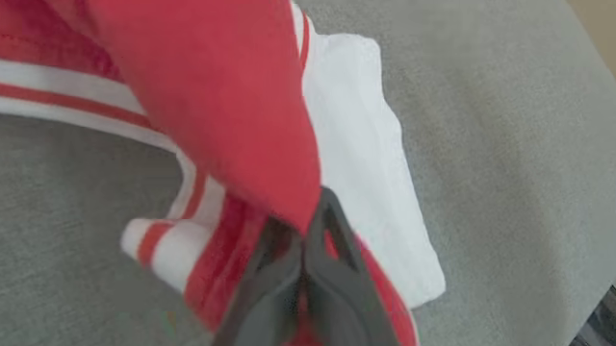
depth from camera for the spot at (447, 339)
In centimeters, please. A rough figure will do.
Somewhere near 21 centimeters.

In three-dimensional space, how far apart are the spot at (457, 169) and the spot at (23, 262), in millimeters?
I get 210 millimeters.

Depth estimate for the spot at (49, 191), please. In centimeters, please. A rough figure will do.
14 centimeters.

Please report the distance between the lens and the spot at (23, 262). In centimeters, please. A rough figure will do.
Depth: 13 centimeters.

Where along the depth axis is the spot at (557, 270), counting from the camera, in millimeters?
I'd estimate 287 millimeters.

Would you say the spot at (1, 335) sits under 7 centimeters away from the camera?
No

